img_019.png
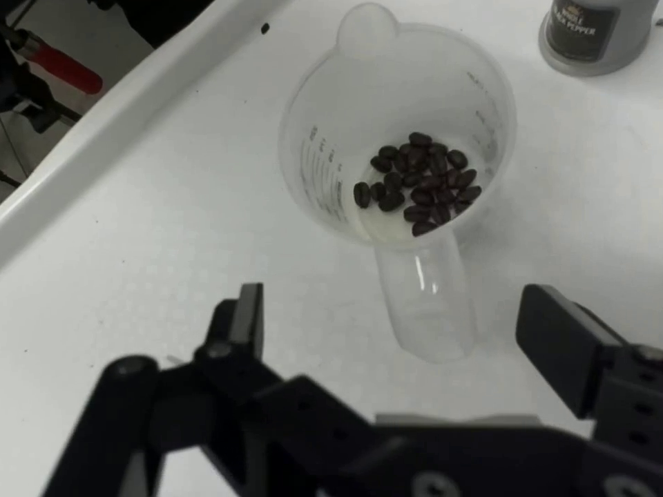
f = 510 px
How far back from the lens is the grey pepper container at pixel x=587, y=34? 22.0 cm.
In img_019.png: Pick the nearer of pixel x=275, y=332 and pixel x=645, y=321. Pixel x=645, y=321.
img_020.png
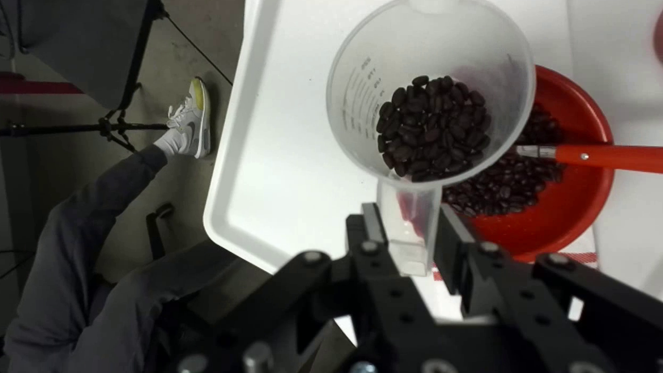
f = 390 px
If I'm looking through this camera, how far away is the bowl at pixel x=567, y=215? 32.0 cm.
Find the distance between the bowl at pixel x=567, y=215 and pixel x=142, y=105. 159.5 cm.
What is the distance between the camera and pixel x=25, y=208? 216.4 cm.
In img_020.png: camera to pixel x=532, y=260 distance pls 31.0 cm.
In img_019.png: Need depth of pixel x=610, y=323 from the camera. 23.0 cm.
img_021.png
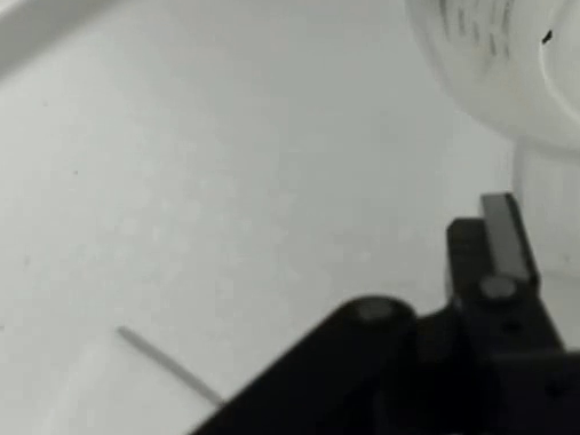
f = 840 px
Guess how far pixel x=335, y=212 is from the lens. 30.3 cm.
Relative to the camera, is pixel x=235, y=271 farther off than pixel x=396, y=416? Yes.
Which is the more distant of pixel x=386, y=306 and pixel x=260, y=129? Pixel x=260, y=129.
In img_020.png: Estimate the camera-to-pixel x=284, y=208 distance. 47.9 cm.
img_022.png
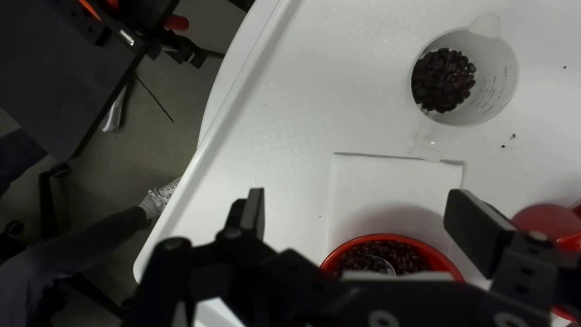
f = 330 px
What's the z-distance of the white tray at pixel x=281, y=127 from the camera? 41.2 cm.
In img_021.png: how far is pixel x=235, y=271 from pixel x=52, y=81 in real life 12.0 cm.
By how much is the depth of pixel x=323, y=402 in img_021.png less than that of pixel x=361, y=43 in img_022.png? 26.6 cm.
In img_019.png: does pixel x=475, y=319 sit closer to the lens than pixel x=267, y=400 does No.
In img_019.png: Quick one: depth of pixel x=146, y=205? 30.5 cm.
